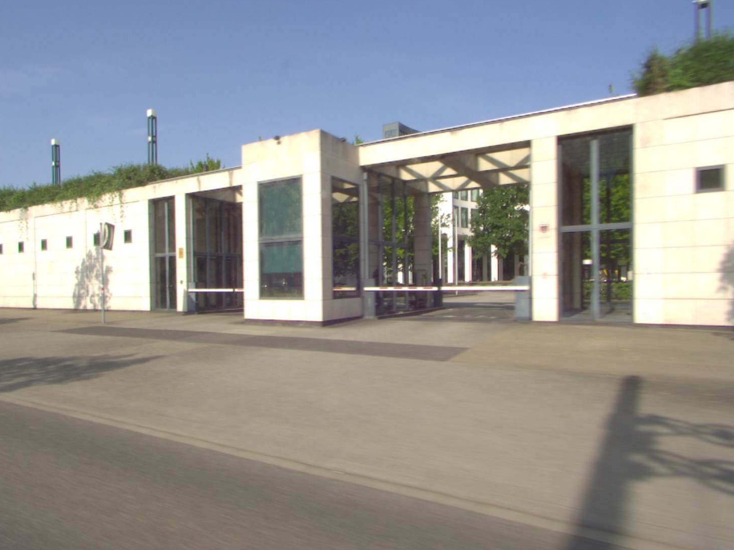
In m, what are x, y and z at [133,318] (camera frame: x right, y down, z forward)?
(-9.11, 1.62, 18.67)

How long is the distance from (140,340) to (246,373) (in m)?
5.60

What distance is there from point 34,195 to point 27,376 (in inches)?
923

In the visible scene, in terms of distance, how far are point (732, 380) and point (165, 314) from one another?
18.7 metres

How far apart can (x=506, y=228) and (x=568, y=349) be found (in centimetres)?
4617

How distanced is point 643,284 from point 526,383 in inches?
286

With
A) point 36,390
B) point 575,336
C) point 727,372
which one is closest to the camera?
point 36,390

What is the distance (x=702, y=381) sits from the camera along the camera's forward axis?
7.33 m

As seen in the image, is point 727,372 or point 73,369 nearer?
point 727,372

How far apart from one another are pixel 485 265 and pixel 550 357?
72.0 metres

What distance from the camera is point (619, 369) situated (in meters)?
8.15

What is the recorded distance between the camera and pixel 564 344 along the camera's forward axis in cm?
1071

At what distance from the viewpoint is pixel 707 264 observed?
40.3 ft

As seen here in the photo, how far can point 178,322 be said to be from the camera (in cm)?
1653

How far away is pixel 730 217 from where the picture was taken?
12081 mm

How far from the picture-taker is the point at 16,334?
45.6ft

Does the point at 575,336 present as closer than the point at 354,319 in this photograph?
Yes

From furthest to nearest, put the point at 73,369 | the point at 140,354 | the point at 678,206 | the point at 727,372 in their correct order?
the point at 678,206
the point at 140,354
the point at 73,369
the point at 727,372

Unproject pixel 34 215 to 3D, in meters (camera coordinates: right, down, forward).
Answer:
(-18.38, -3.17, 26.16)

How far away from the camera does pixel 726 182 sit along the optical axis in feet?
39.7

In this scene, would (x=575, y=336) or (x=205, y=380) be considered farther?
(x=575, y=336)

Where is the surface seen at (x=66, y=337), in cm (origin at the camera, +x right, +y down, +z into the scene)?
(-838, 167, 1318)

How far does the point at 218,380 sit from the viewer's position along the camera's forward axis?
24.9 feet
